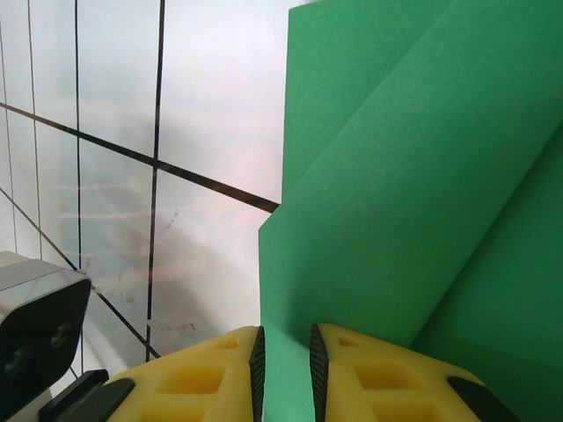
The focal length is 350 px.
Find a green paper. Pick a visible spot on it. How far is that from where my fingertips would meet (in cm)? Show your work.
Where the fingertips would meet: pixel (288, 342), depth ≈ 9.3 cm
Green paper: pixel (368, 241), depth ≈ 7.7 cm
Forward = object depth − fingertip depth = 7.7 − 9.3 = -1.6 cm
Right of the fingertips ≈ 1.7 cm
Down from the fingertips ≈ -2.8 cm
Distance = √(forward² + right² + down²) = √((-1.6)² + 1.7² + (-2.8)²) = 3.6 cm
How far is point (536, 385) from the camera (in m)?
0.066
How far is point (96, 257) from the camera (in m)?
0.226
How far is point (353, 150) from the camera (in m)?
0.076
